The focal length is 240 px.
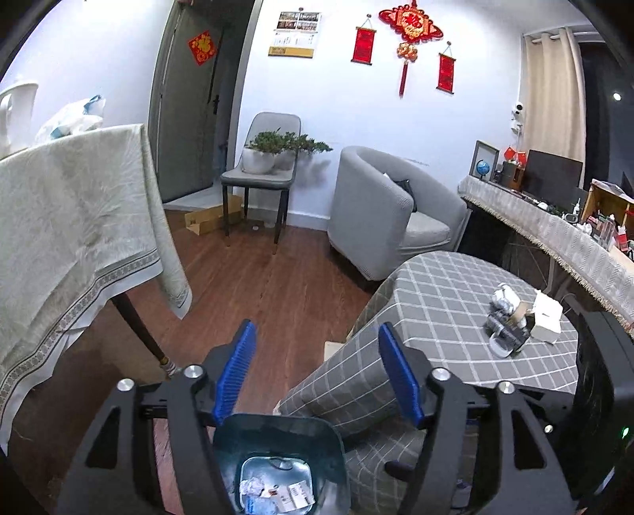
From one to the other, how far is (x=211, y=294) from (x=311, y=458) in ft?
2.646

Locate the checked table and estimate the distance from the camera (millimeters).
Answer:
(436, 301), 328 millimeters

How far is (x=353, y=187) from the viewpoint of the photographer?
1.138 m

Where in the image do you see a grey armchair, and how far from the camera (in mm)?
(380,214), 1021 mm

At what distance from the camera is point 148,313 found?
834mm

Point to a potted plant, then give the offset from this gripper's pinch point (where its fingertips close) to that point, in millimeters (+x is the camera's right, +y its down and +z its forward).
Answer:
(262, 170), offset (-306, -567, 1188)

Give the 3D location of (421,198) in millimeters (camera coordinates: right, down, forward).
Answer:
(684, -413, 1425)

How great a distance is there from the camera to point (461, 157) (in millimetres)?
1468

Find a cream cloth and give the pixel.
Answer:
(71, 237)

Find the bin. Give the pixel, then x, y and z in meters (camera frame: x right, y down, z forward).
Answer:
(277, 447), at (-0.092, 0.455, 0.467)

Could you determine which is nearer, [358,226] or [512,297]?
[512,297]

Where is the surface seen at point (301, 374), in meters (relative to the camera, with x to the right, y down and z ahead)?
(-0.046, 0.377, 0.765)

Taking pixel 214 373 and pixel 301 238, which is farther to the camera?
pixel 301 238

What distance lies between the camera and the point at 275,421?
1.227ft

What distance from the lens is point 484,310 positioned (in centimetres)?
32.2

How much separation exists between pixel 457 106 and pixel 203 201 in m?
2.276

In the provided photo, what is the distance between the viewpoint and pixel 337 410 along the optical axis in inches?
13.42

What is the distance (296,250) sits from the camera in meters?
1.498

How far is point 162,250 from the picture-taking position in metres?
0.422

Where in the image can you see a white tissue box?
(548,317)

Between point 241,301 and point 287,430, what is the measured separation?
27.61 inches

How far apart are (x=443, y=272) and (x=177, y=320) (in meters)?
0.931

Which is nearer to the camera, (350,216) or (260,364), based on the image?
(260,364)
